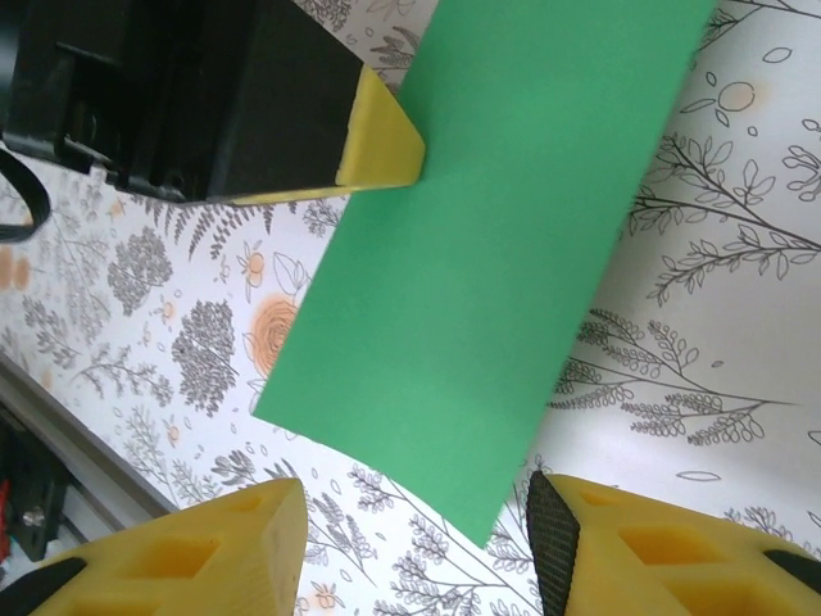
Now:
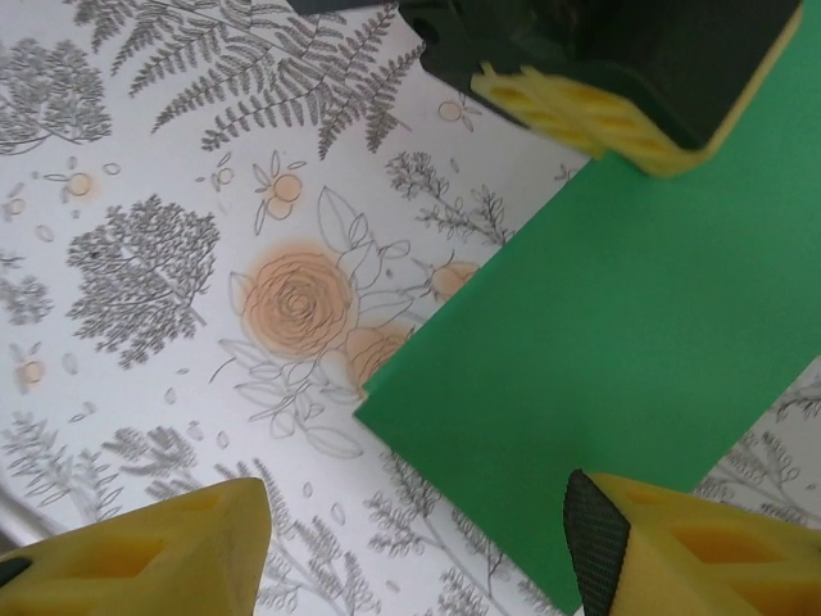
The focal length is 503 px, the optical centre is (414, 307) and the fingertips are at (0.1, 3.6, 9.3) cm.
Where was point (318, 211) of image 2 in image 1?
[275, 270]
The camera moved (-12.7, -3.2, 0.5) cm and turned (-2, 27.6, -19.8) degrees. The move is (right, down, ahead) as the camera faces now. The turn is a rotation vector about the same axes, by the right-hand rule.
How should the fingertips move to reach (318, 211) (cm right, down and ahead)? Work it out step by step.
Match in image 1: (275, 270)
Lens distortion: small
With the camera's turn undone = (275, 270) rotated by (2, -27.6, 19.8) degrees = (-16, 129)
Disparity in x = -16 − 318 = -334 px
Pixels from centre = -16 − 414 = -430 px
Depth = (focal length × move right − pixels from centre × move ahead) ÷ disparity = (503 × (-12.7) − (-430) × 0.5) ÷ (-334) = (-6388.1 − (-215)) ÷ (-334) = -6173.1 ÷ (-334) = 18.5 cm
Right of the camera = (x − centre x) × depth ÷ focal length = (318 − 414) × 18.5 ÷ 503 = -3.5 cm
Down from the camera = (y − centre y) × depth ÷ focal length = (211 − 307) × 18.5 ÷ 503 = -3.5 cm
From the fingertips = (right, down, depth) − fingertips = (-3.5, -3.5, 18.5) − (0.1, 3.6, 9.3) = (-3.6, -7.1, 9.2) cm
Would the fingertips close on that exact spot? no
